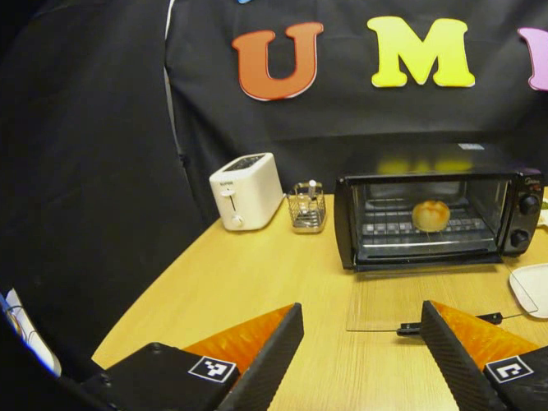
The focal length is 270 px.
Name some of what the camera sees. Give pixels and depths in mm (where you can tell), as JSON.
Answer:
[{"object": "white toaster", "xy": [247, 190], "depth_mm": 587}, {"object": "table", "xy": [238, 288], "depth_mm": 445}, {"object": "glass holder", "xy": [308, 207]}, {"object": "black electric oven", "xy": [437, 213], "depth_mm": 374}]

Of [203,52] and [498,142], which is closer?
[498,142]

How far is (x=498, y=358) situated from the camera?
0.055 metres

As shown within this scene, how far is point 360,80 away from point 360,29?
0.672 feet

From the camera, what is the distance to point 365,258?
0.408 m

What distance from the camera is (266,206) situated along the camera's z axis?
647mm

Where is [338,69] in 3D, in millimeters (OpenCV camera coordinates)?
(164, -468, 684)

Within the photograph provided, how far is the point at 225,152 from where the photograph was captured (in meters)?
0.917

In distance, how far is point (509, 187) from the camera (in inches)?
10.12

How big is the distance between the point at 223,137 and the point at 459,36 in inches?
34.47

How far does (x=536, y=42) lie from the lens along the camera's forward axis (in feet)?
1.180

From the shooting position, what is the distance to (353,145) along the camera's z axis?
2.479 ft

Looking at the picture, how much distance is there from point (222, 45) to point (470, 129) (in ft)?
2.968

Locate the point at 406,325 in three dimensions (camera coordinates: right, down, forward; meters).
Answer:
(0.148, 0.173, 0.262)

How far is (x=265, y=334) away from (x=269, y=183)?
1.884ft

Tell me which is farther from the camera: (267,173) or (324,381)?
(267,173)

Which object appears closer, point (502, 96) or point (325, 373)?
point (325, 373)

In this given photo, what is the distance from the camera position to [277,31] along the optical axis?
696 mm
